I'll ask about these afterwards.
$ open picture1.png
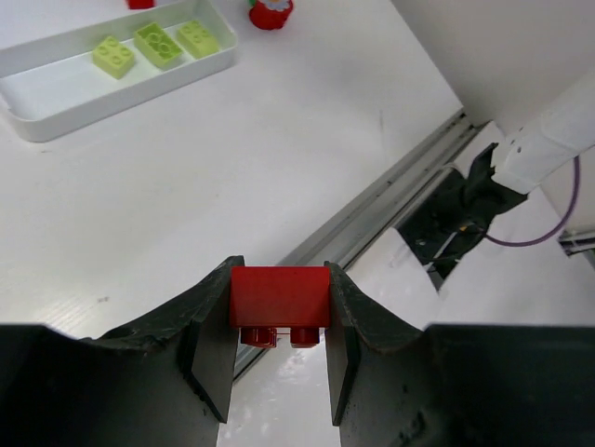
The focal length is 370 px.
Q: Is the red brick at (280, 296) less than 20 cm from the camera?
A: yes
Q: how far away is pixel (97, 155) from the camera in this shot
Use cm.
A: 38.4 cm, roughly.
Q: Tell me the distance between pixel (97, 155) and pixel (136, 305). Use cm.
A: Somewhere around 16.4 cm.
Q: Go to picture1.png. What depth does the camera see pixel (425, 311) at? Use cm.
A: It's about 53.1 cm away.
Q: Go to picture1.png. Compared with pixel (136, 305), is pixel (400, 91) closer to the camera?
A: no
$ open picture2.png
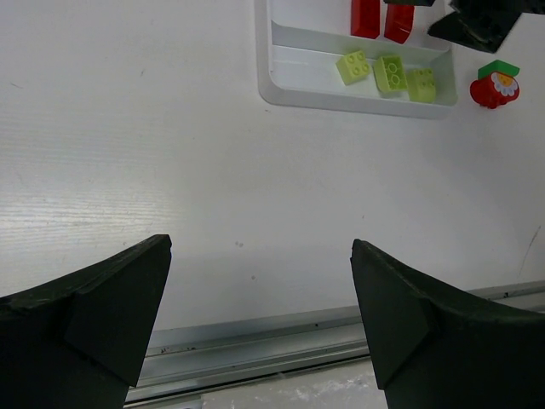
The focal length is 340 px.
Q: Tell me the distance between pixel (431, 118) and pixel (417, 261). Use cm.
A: I get 20.3 cm.
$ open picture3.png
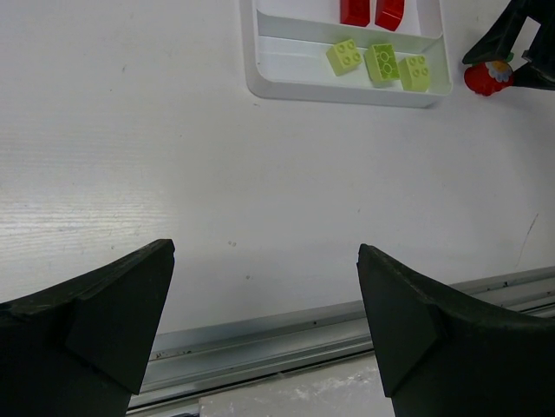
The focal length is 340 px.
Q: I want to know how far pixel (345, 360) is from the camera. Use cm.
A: About 40.5 cm.
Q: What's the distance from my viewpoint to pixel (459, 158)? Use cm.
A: 48.8 cm.
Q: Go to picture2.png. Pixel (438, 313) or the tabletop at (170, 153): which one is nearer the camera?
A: Going with pixel (438, 313).
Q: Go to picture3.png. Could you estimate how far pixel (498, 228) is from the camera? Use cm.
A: Depth: 50.2 cm.
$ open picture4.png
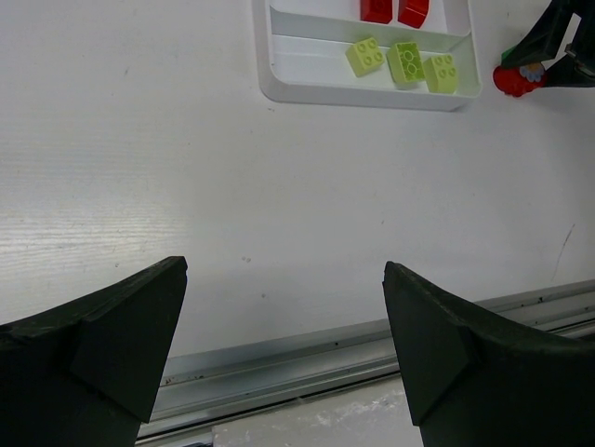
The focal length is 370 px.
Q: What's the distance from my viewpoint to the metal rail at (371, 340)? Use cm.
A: 41.7 cm or so.
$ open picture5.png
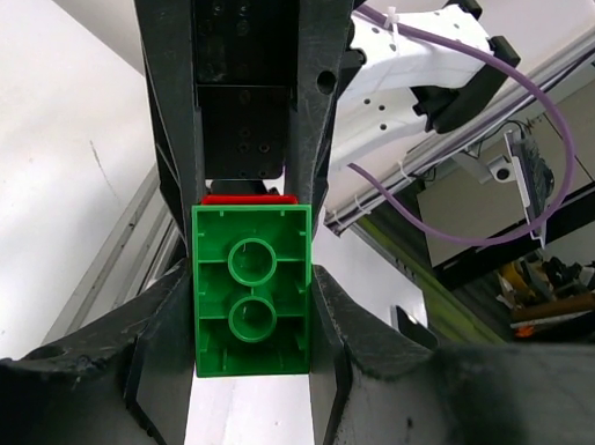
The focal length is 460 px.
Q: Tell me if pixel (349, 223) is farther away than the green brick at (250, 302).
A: yes
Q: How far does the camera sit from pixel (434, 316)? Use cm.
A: Somewhere near 346.6 cm.
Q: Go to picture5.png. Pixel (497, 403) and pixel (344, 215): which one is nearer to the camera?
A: Looks like pixel (497, 403).
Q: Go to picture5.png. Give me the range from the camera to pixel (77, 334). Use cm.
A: 8.3 cm from the camera.
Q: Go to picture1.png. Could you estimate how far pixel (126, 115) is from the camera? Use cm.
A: It's about 40.9 cm away.
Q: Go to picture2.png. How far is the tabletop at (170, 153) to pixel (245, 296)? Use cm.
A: About 17.4 cm.
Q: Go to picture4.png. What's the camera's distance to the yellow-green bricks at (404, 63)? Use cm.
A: Close to 43.0 cm.
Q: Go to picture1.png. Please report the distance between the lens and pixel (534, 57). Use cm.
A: Roughly 63.4 cm from the viewpoint.
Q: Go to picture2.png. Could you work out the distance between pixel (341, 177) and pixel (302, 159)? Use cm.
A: Just about 5.5 cm.
